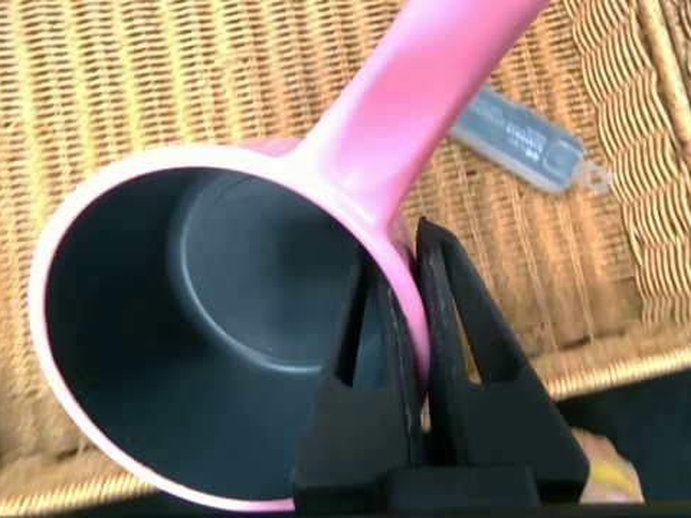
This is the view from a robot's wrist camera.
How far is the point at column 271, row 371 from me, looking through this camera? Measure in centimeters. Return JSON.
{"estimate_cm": 12}
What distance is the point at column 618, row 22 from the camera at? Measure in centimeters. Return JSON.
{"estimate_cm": 25}
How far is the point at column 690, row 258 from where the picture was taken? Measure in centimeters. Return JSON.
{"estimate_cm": 23}
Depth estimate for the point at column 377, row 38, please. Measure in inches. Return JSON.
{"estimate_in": 11}
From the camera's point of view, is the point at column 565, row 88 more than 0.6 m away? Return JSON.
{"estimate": false}
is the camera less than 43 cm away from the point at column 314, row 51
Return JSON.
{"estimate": true}
